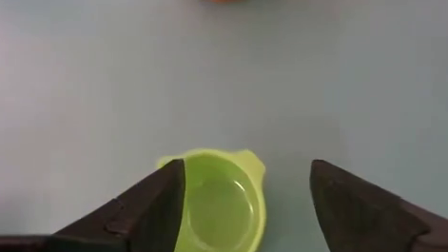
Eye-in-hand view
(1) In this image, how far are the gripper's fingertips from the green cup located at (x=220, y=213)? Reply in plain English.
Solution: The gap is 3.3in.
